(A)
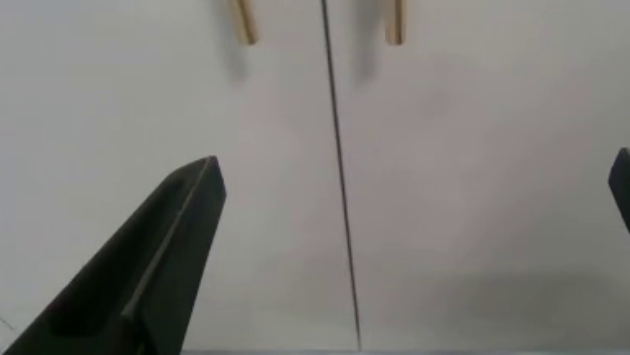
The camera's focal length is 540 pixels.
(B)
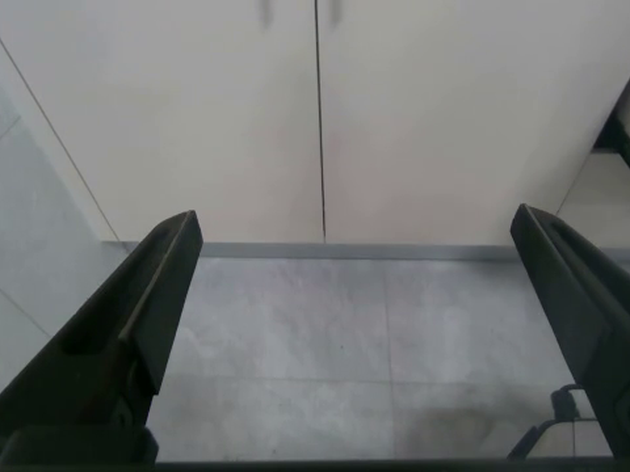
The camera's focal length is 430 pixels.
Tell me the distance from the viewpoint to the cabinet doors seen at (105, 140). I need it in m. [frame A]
Roughly 0.400 meters.
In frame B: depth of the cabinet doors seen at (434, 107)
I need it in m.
0.607 meters, roughly.
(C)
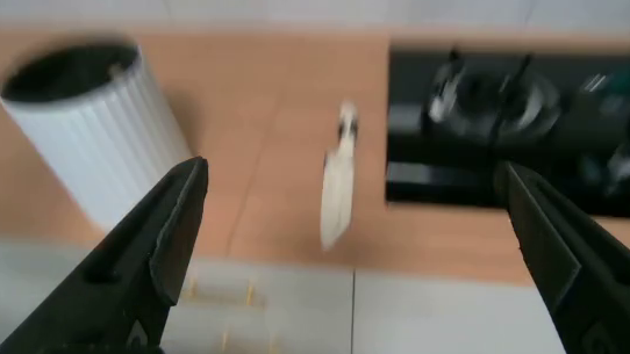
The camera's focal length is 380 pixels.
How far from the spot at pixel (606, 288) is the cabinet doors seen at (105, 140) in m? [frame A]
Close to 0.484 meters.
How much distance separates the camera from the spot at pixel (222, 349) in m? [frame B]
Its depth is about 0.846 meters.
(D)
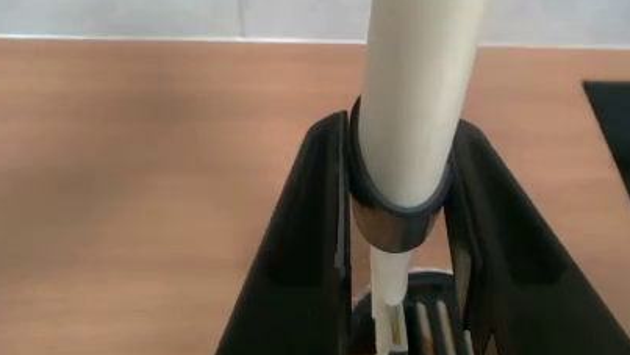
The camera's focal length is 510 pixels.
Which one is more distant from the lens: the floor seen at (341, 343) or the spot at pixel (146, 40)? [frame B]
Probably the floor seen at (341, 343).
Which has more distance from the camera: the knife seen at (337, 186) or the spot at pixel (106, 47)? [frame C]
The knife seen at (337, 186) is deeper.
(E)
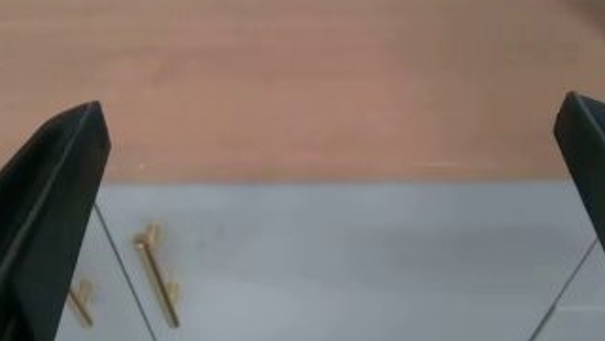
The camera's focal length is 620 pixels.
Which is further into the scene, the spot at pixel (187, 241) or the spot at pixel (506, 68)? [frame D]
Probably the spot at pixel (506, 68).
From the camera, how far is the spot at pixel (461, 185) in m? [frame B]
The spot at pixel (461, 185) sits about 0.720 meters away.
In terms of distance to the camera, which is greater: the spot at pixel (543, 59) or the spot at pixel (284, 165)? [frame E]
Farther: the spot at pixel (543, 59)
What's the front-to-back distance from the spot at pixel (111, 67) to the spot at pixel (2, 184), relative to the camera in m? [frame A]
The spot at pixel (2, 184) is 0.098 meters farther back.
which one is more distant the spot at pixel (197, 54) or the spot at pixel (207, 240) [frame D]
The spot at pixel (197, 54) is the more distant one.
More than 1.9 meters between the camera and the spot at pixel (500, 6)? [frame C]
No.
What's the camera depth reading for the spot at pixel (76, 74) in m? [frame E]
0.465 meters.
